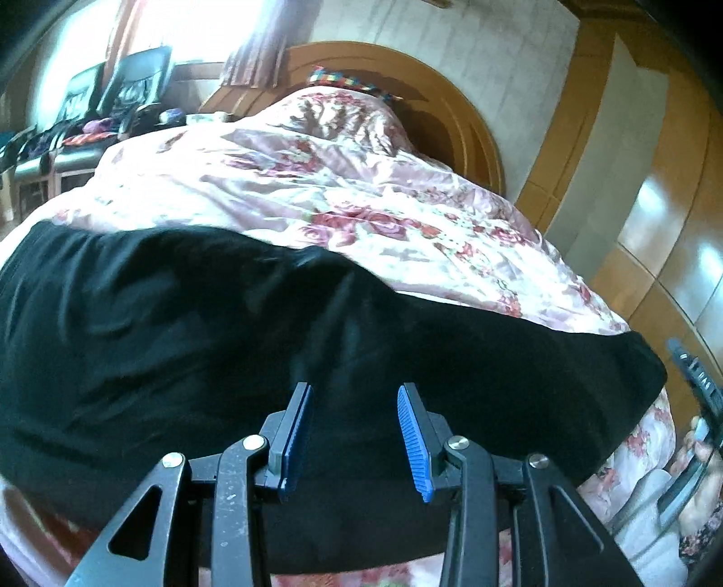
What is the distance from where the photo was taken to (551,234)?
4.172 ft

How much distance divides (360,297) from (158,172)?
1.149ft

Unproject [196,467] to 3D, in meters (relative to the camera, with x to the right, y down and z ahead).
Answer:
(-0.047, 0.045, 0.063)

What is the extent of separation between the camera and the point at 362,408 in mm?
161

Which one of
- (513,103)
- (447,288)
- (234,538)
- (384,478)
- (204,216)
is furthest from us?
(513,103)

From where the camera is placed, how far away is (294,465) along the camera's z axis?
0.074 m

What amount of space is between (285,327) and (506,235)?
573mm

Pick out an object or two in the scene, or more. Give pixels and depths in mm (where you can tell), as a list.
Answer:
- pink floral cover [316, 189]: 428 mm
- wooden wardrobe [655, 203]
- wooden headboard [452, 109]: 1393 mm

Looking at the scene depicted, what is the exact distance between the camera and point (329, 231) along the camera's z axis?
0.356 meters

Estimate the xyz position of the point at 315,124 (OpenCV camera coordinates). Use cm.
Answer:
(-17.7, -83.9, 100.2)

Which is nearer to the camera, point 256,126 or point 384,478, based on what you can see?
point 384,478

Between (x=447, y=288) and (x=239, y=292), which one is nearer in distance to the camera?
(x=239, y=292)

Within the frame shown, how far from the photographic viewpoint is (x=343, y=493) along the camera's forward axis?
122 mm

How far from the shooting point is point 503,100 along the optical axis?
1.342 meters

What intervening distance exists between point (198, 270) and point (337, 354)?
4.58 inches

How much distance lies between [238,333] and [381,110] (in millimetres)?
1486

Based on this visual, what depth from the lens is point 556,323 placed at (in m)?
0.365

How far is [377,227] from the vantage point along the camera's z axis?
398mm
